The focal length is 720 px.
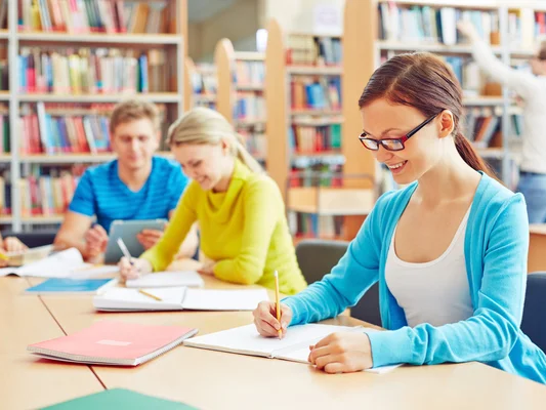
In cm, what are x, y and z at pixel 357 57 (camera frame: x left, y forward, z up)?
(-63, 537, 110)

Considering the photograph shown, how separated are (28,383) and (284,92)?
5.18 m

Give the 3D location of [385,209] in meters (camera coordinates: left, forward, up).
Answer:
(-0.26, 1.63, -0.01)

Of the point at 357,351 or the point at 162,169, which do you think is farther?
the point at 162,169

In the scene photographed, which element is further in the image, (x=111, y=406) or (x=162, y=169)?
(x=162, y=169)

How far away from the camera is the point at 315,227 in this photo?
589cm

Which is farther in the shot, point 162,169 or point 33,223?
point 33,223

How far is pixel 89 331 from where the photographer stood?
4.73 feet

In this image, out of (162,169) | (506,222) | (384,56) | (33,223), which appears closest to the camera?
(506,222)

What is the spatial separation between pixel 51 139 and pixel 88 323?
2862mm

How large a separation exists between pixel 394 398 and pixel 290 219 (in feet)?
14.5

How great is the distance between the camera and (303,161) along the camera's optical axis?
694cm

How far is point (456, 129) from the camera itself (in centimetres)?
148

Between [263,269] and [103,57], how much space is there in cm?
251

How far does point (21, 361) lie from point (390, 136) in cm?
80

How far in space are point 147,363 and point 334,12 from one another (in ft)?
22.4

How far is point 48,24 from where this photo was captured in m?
4.18

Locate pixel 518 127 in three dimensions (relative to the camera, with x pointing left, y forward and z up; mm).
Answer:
(-1991, 5816, 626)

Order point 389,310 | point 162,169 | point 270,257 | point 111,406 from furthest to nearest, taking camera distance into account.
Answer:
1. point 162,169
2. point 270,257
3. point 389,310
4. point 111,406

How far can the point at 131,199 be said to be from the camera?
9.75 feet

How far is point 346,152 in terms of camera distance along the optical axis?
18.3ft

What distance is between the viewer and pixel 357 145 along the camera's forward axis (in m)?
5.39

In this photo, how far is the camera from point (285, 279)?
2273 mm
